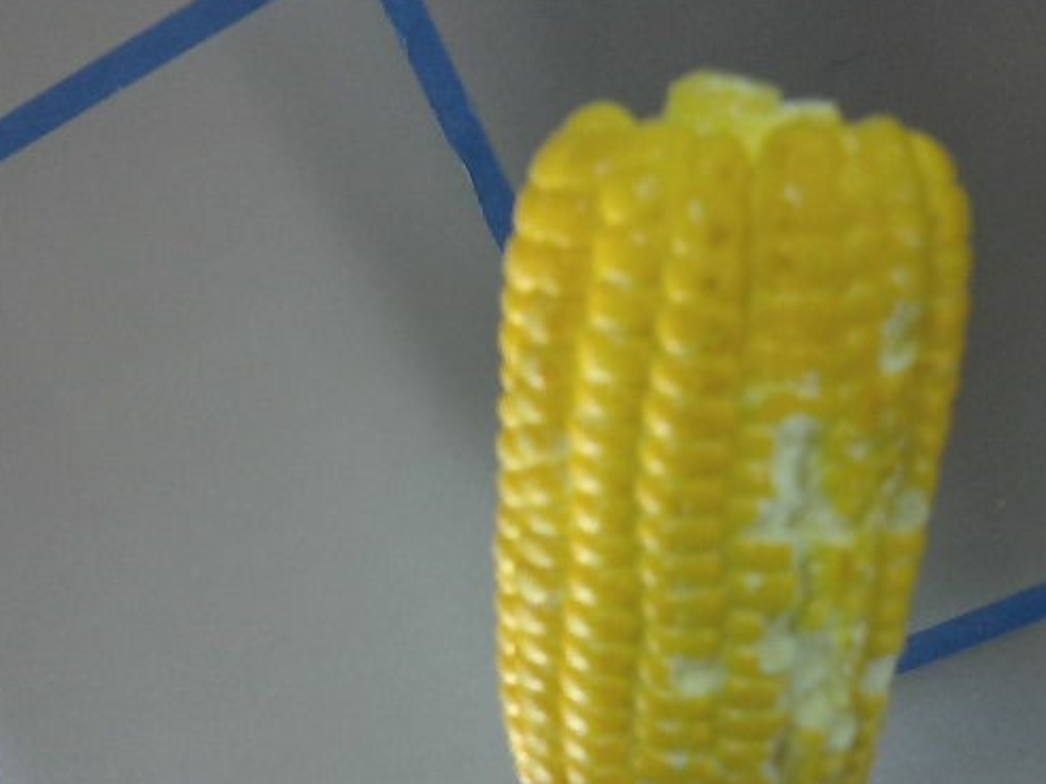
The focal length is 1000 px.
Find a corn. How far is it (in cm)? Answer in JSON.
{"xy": [738, 266], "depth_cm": 12.5}
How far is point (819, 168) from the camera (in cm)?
12.7
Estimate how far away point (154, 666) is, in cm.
31.3
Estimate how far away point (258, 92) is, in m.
0.265
